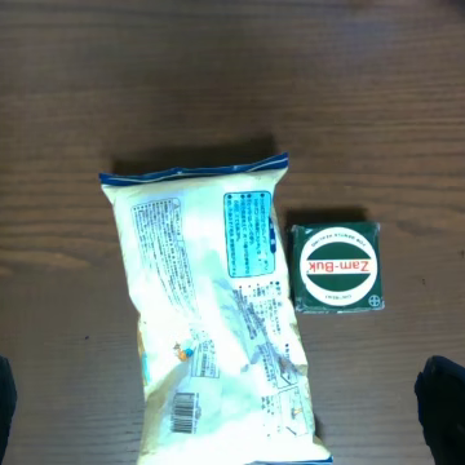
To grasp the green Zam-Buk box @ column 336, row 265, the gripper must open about 6 cm.
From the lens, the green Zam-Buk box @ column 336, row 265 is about 30 cm away.
